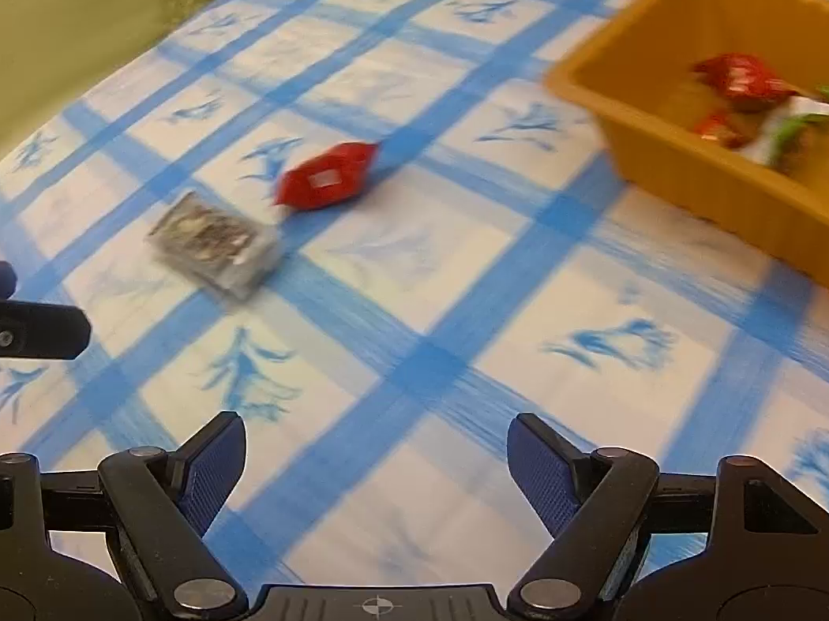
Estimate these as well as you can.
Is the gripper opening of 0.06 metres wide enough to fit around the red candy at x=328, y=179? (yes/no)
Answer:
Yes
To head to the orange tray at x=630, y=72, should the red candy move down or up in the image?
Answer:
Up
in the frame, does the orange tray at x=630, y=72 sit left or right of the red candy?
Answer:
Right
